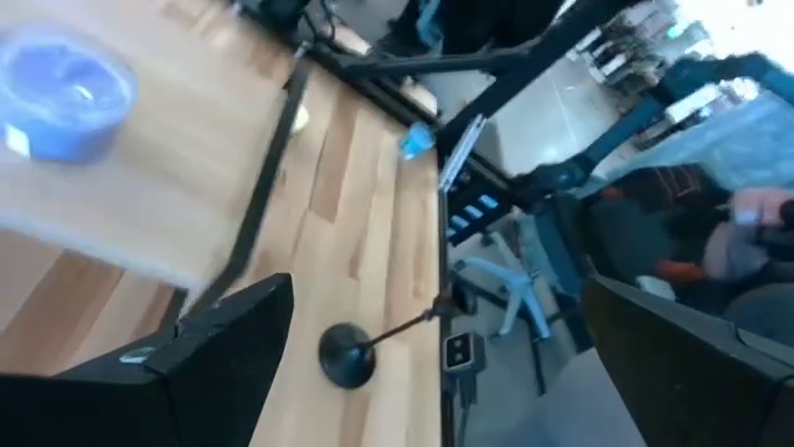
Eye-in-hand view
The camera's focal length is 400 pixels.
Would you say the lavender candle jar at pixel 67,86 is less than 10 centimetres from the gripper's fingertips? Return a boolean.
False
